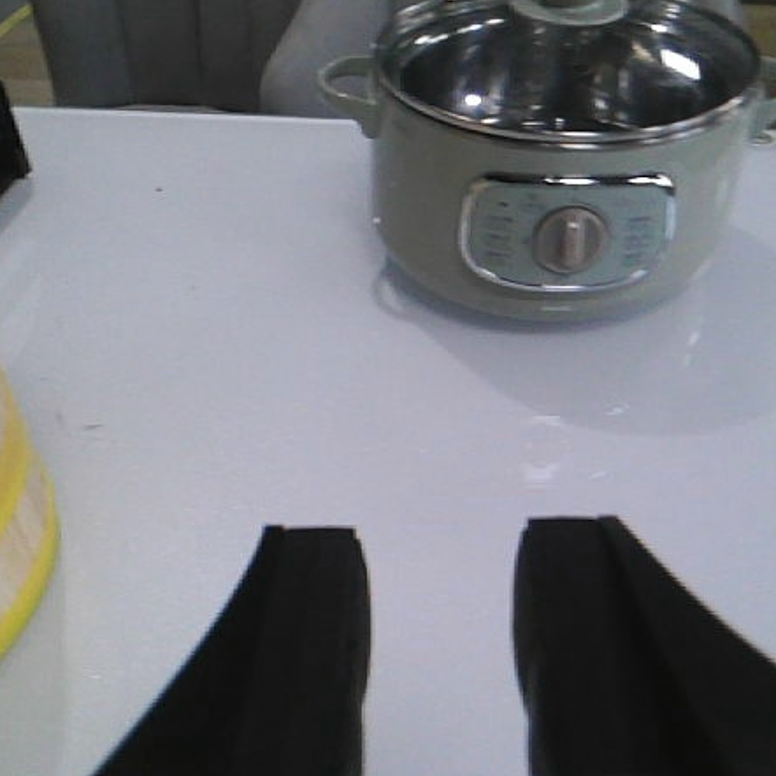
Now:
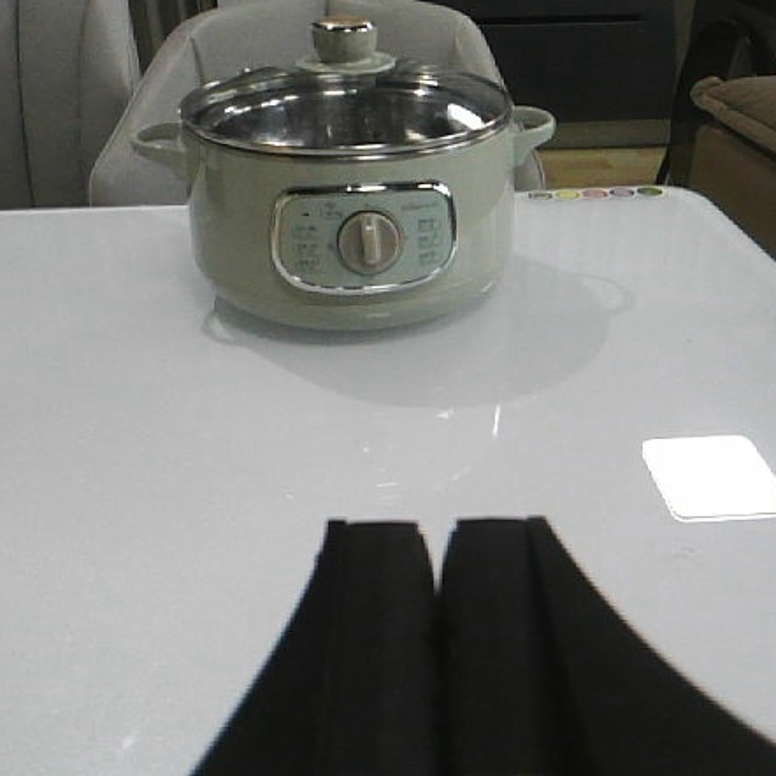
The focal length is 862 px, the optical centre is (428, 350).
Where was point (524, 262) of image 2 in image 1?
[734, 236]
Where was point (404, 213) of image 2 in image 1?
[616, 210]
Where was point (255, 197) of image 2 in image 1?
[447, 176]
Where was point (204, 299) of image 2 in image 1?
[375, 254]
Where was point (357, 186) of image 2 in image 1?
[565, 178]
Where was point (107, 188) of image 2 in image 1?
[281, 90]
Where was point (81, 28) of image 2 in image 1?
out of view
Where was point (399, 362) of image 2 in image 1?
[583, 365]
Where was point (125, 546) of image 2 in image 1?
hidden
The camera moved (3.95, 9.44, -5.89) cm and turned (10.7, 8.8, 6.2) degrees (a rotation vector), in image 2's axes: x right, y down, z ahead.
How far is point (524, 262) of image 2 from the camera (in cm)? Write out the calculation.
Same point in image 1: (734, 236)
Lens distortion: small
With the camera's turn undone = (734, 236) rotated by (-10.7, -8.8, -6.2) degrees = (585, 375)
Parallax in y = 375 - 262 = 113 px
Pixels from centre = 375 - 350 = 25 px
Depth = (focal length * move down - pixels from centre * move ahead) / parallax = (862 * 9.44 - 25 * (-5.89)) / 113 = (8137.28 - (-147.25)) / 113 = 8284.53 / 113 = 73.3 cm
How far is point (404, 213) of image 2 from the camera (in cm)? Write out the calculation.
Same point in image 1: (616, 210)
Lens distortion: small
With the camera's turn undone = (616, 210) rotated by (-10.7, -8.8, -6.2) degrees = (472, 362)
Parallax in y = 362 - 213 = 149 px
Pixels from centre = 362 - 350 = 12 px
Depth = (focal length * move down - pixels from centre * move ahead) / parallax = (862 * 9.44 - 12 * (-5.89)) / 149 = (8137.28 - (-70.68)) / 149 = 8207.96 / 149 = 55.1 cm
